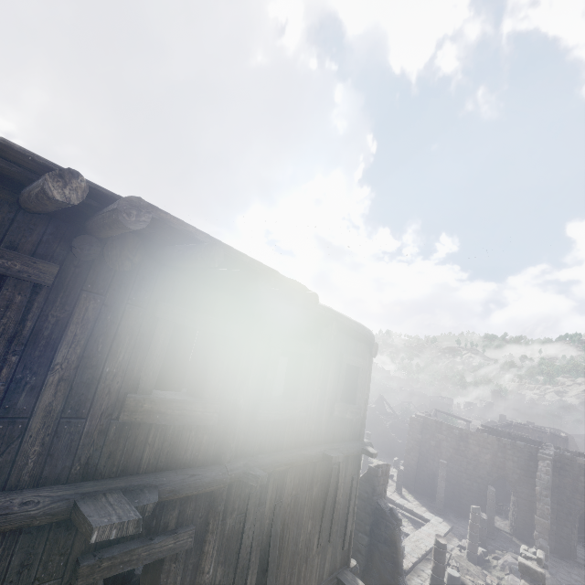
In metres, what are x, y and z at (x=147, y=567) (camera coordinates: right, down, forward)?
(-1.86, 3.52, 3.75)

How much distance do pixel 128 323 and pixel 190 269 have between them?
40.4 inches

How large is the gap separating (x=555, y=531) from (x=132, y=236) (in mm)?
33026

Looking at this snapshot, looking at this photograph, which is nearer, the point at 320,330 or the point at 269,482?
the point at 269,482

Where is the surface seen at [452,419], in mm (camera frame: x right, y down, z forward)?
(35271, 27835, 64312)

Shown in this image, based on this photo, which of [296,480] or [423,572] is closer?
[296,480]

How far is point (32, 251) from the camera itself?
277 cm

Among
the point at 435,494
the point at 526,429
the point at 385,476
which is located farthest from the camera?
the point at 526,429

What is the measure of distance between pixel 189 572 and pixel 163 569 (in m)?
0.48

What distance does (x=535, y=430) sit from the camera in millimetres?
48094

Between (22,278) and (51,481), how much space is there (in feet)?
6.43

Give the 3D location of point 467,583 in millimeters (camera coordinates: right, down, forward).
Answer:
(9318, 15497, 15570)

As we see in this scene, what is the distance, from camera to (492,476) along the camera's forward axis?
24.8 meters

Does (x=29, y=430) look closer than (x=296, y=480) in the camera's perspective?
Yes

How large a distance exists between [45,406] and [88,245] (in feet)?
5.28

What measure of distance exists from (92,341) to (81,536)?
6.52ft

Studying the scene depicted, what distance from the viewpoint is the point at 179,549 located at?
3693 mm

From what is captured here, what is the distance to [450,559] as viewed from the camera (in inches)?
639

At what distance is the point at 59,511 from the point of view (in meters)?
2.76

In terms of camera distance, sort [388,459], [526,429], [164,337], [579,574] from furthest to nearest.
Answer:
[526,429], [388,459], [579,574], [164,337]

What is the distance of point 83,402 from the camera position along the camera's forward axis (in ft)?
10.0

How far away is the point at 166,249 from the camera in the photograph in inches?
132

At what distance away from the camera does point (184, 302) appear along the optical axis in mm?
3980
